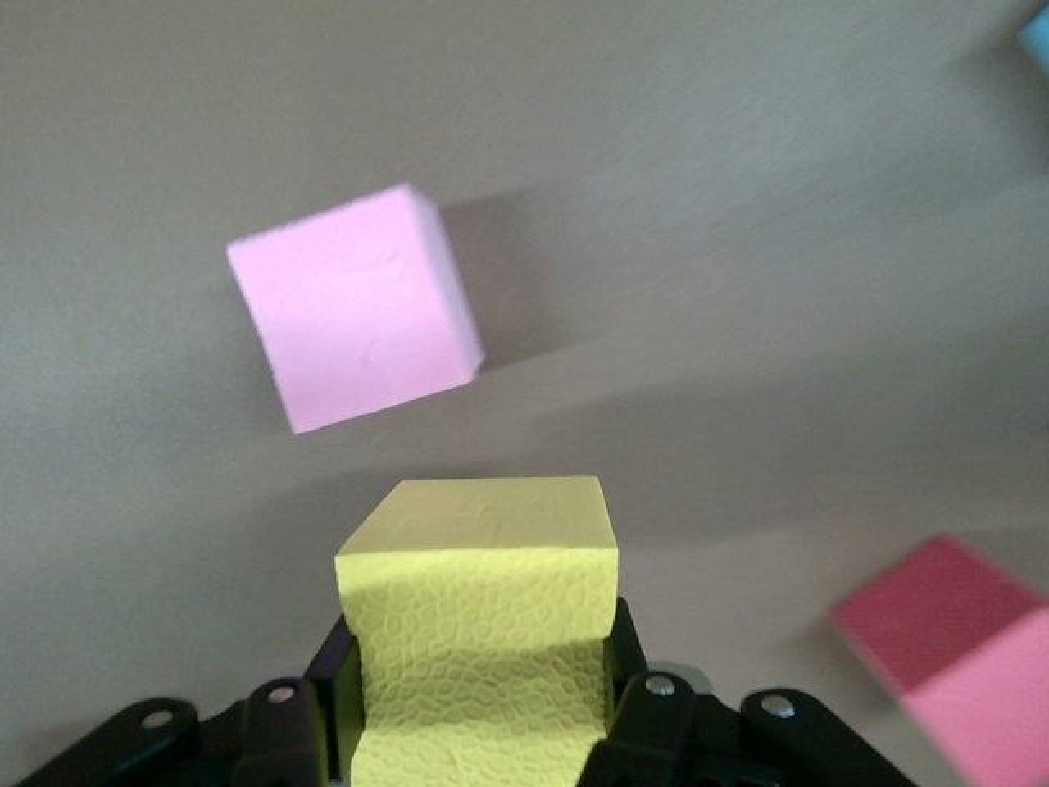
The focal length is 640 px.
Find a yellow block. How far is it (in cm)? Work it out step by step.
Location: (479, 582)
Opposite edges: (356, 632), (608, 632)
Size in pixels = 608 - 356 = 252 px
Actual size ≈ 5.4 cm
Distance = focal length · actual size / size in pixels = 640 · 5.4 / 252 = 13.7 cm
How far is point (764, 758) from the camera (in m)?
0.100
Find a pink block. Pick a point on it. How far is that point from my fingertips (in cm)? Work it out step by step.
Where the fingertips would meet: at (486, 627), depth ≈ 16.4 cm
Pink block: at (354, 295), depth ≈ 19.2 cm
Ahead = object depth - fingertip depth = 19.2 - 16.4 = 2.8 cm
Right of the fingertips ≈ -4.2 cm
Down from the fingertips ≈ -9.0 cm
Distance = √(ahead² + right² + down²) = √(2.8² + (-4.2)² + (-9.0)²) = 10.3 cm
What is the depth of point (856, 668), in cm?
28.4
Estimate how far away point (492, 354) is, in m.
0.256
